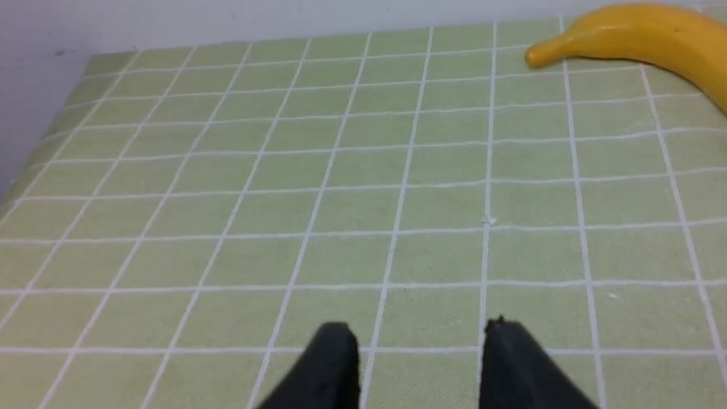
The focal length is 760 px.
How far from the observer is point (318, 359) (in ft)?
0.331

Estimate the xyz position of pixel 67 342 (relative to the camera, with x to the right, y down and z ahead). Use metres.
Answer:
(-0.140, 0.065, 0.370)

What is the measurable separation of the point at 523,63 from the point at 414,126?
0.102 meters

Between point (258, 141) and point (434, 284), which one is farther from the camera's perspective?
point (258, 141)

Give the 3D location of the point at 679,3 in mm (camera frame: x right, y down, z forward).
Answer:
(234, -149, 550)

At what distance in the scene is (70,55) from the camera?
0.651 m

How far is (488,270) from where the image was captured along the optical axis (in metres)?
0.365

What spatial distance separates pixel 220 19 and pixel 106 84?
101 mm

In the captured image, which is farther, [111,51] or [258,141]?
[111,51]

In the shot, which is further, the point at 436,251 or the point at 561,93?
the point at 561,93

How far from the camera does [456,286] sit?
360mm

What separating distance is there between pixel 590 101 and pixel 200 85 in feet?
0.920

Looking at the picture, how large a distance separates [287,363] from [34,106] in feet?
1.527

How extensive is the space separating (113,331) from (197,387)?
0.203ft

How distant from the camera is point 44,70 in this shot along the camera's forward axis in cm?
66.5

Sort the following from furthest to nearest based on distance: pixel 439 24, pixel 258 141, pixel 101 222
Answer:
pixel 439 24, pixel 258 141, pixel 101 222

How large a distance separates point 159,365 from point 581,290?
0.641 ft

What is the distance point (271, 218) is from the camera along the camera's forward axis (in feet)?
1.397

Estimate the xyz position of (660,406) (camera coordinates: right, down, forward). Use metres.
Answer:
(0.115, 0.079, 0.292)

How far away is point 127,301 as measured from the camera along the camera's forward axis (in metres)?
0.388

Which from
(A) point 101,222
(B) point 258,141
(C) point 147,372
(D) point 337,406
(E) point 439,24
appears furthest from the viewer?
(E) point 439,24

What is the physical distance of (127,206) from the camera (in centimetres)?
45.4

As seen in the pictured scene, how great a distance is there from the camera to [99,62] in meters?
0.623
